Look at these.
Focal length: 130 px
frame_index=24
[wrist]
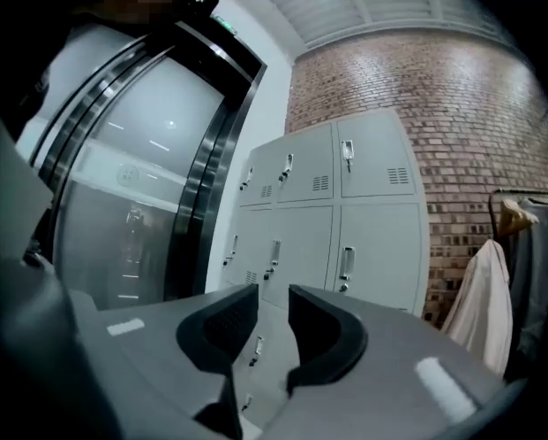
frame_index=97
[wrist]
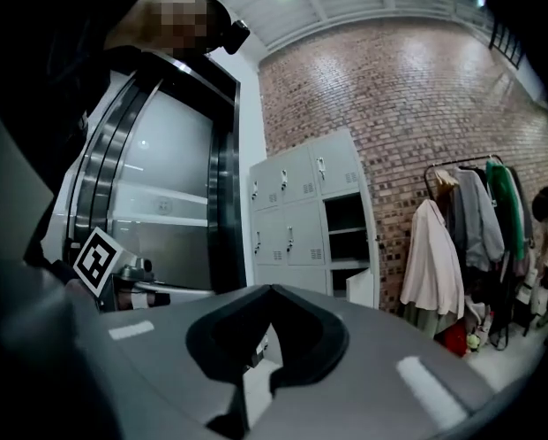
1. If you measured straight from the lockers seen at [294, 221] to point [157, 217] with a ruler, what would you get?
Approximately 937 mm.
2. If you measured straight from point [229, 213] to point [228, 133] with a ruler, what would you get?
Approximately 865 mm.
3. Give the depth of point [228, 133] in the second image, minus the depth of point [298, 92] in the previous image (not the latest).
-316 mm.
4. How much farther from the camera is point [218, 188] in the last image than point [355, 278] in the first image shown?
789 mm.
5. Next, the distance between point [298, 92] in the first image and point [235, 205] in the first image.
Approximately 2016 mm.
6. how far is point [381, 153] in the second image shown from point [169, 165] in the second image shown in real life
Approximately 1848 mm.
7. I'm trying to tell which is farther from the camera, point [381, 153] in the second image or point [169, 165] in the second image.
Point [381, 153] in the second image.
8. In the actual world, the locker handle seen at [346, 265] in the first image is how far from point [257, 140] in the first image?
Approximately 1089 mm.
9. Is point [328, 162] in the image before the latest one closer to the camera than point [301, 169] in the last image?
Yes.
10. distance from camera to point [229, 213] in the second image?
Approximately 1045 mm.
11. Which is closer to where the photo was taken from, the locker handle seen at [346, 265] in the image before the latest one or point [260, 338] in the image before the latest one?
The locker handle seen at [346, 265] in the image before the latest one.
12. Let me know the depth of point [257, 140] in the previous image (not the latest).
Approximately 1012 mm.
